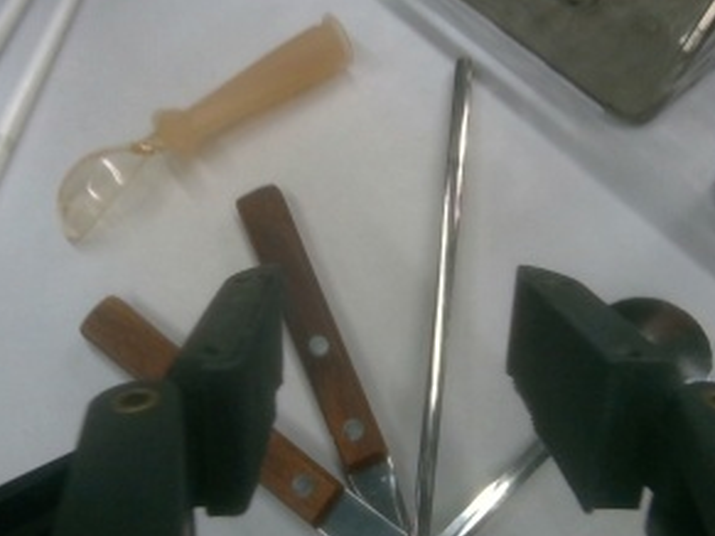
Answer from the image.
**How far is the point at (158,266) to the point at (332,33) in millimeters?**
About 109 millimeters apart.

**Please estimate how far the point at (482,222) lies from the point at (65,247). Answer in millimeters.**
The distance is about 150 millimeters.

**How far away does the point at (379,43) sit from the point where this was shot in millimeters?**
The point at (379,43) sits about 220 millimeters away.

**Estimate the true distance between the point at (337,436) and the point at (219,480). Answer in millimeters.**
My estimate is 83 millimeters.

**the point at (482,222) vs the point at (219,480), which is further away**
The point at (482,222) is further away.

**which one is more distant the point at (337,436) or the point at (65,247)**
Probably the point at (65,247).

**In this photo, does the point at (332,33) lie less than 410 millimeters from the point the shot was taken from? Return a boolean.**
True

